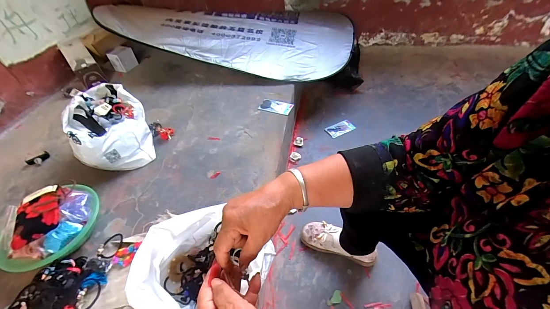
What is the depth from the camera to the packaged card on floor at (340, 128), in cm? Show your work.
Edge pixels: (328, 134), (351, 123)
Actual span parallel to the image plane ~ 12.6 cm
Span in pixels = sqrt((351 - 328)**2 + (134 - 123)**2) = 25 px
Focal length ~ 250 px
Depth = focal length * actual span / span in pixels = 250 * 12.6 / 25 = 126.0 cm
